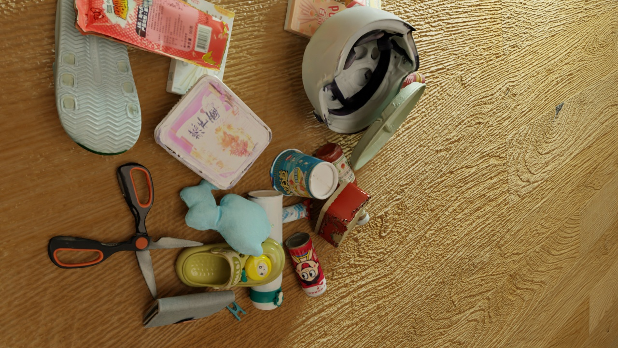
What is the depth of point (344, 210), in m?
0.85
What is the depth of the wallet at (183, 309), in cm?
75.3
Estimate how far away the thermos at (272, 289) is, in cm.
84.3
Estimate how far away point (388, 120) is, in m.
0.92
